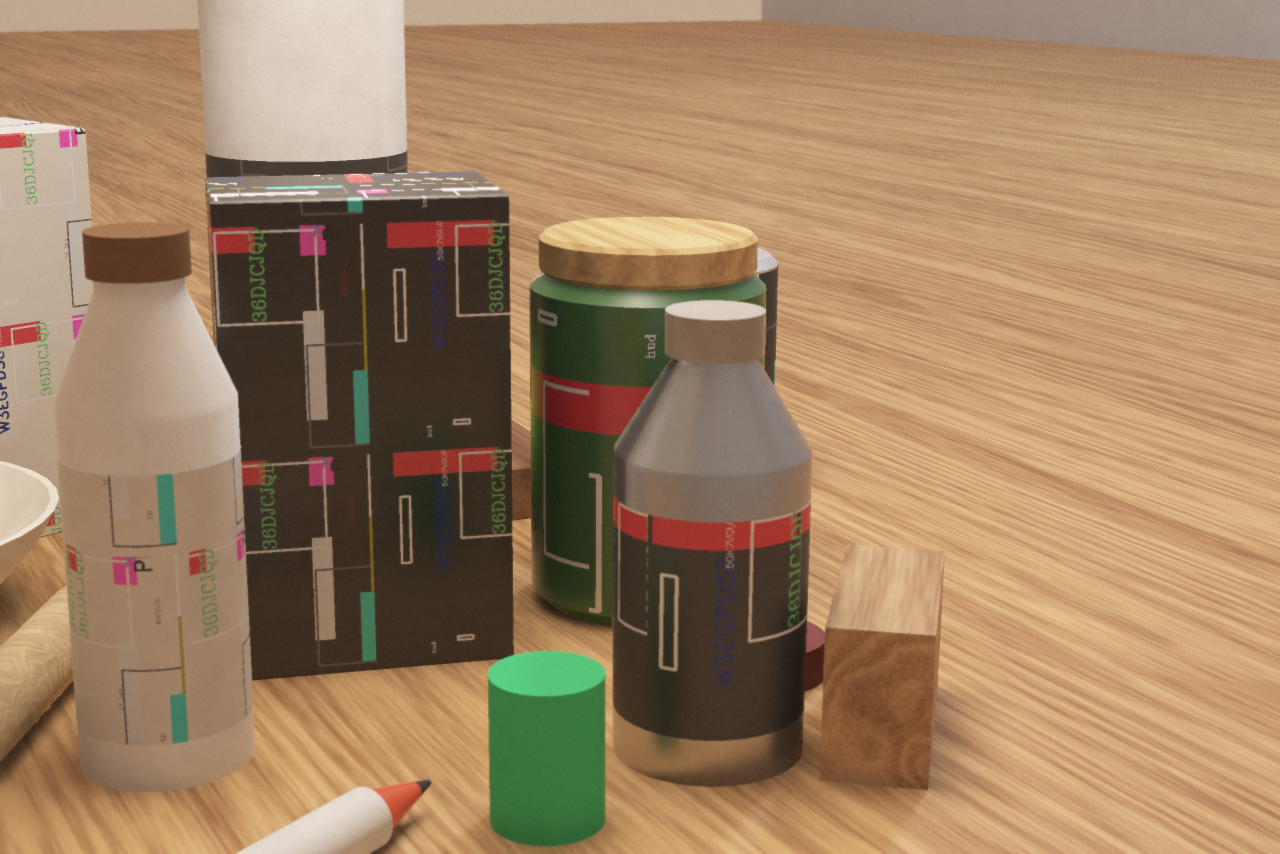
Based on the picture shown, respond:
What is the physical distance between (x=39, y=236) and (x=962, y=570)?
0.400 m

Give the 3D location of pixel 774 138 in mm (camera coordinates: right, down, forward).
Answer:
(173, -372, 2384)

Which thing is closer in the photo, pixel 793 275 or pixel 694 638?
pixel 694 638

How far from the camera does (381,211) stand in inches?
23.78

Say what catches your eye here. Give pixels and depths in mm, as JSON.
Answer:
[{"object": "box", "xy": [369, 414], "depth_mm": 620}, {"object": "bottle", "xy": [711, 561], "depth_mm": 539}]

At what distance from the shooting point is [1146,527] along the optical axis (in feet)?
2.651

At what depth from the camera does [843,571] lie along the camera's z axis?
598 millimetres

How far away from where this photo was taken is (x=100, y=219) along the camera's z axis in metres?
1.659

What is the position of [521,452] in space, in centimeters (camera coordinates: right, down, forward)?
(-5.3, 1.1, 82.8)

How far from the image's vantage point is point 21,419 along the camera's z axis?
76.5 cm

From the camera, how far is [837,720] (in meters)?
0.556

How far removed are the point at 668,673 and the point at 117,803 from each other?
0.545 ft

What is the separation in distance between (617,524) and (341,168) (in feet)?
0.954

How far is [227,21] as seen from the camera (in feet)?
2.528

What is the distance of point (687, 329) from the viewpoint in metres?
0.540

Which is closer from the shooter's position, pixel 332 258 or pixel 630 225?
pixel 332 258

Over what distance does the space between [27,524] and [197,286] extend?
2.163ft

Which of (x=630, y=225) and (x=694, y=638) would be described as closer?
(x=694, y=638)
